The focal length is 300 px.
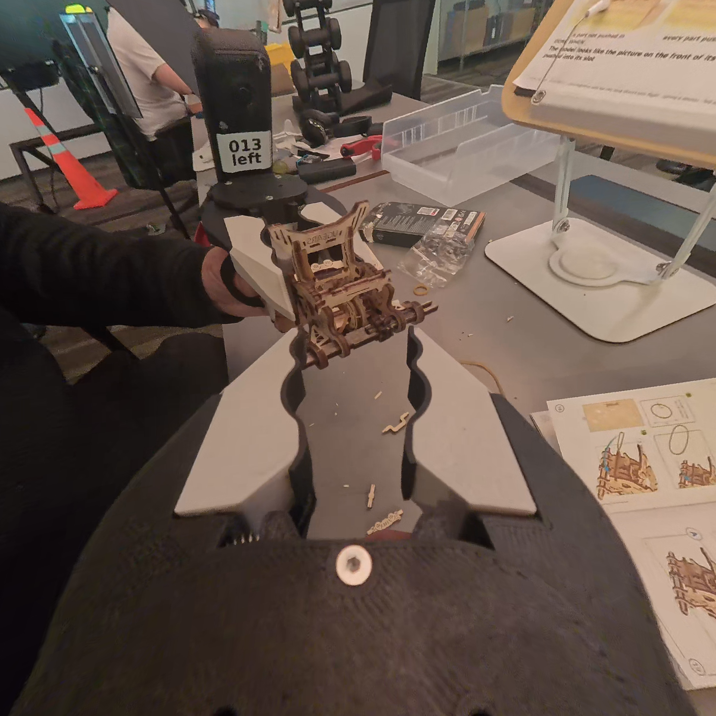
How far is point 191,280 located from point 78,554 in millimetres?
226

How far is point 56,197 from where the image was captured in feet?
9.937

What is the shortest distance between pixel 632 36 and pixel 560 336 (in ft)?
0.891

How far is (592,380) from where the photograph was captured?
295 mm

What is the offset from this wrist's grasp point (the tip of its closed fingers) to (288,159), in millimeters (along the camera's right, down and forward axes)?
(-182, -503, 630)

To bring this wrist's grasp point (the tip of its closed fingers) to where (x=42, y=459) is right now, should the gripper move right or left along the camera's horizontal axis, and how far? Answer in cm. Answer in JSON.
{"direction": "left", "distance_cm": 21.7}

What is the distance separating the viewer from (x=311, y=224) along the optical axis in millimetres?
213

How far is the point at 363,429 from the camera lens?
295 millimetres

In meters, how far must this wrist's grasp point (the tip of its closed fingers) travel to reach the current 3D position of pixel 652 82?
0.342

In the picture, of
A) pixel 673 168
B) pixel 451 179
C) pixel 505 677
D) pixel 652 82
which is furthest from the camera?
pixel 673 168

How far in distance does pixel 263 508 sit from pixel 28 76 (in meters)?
4.045

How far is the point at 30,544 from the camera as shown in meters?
0.181

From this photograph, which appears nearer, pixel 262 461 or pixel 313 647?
pixel 313 647

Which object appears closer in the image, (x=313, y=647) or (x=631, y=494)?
(x=313, y=647)

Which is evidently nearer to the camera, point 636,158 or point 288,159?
point 288,159

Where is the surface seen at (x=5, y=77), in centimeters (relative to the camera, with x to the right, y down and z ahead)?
(-266.1, -212.3, 227.0)

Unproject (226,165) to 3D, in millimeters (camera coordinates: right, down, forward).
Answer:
(-102, -150, 233)

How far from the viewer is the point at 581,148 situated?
205.9cm

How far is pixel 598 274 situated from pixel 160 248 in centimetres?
49.6

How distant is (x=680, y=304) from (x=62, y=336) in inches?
91.64

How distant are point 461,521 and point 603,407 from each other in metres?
0.253

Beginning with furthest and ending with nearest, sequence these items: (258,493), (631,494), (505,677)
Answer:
(631,494) → (258,493) → (505,677)

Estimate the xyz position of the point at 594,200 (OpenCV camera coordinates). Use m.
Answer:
(0.388, -0.257, 0.492)

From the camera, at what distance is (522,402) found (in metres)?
0.290

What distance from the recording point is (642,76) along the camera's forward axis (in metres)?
0.257

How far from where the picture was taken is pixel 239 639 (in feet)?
0.136

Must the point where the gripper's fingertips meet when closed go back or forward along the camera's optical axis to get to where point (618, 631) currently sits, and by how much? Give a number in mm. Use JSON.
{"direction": "back", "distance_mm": 107}
